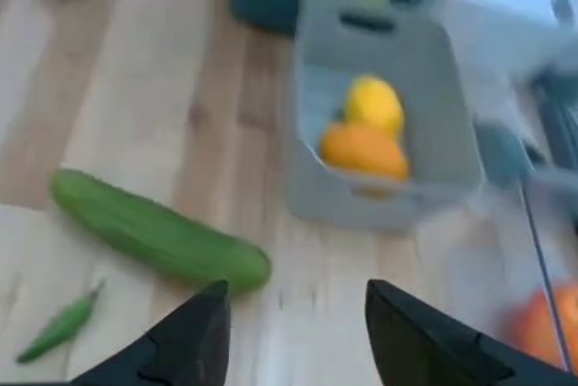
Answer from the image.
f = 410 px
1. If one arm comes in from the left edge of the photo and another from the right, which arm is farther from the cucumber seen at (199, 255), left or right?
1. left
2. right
2
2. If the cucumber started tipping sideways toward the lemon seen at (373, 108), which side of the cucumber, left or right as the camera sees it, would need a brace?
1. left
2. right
2
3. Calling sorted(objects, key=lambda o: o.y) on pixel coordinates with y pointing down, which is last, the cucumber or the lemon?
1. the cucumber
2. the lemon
1
